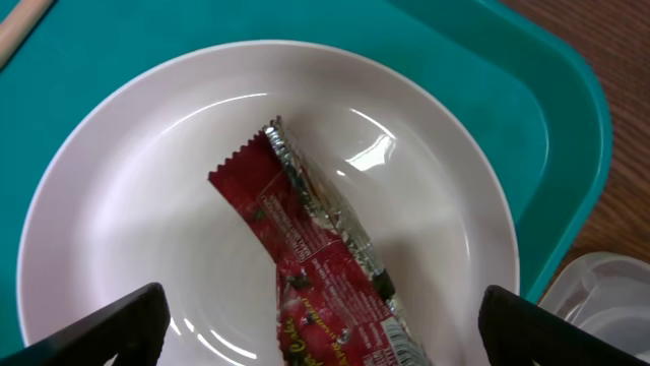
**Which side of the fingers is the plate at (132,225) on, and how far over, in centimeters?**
It's 7.5 cm to the left.

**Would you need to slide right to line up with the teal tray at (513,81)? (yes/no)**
Yes.

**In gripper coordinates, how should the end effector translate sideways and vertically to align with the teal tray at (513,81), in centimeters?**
It's 7.9 cm to the right and 5.2 cm up.

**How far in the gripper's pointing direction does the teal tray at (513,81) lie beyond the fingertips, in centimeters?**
7.0 cm along the approach axis.

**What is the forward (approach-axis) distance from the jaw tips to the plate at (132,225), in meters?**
Around 0.038 m to go.

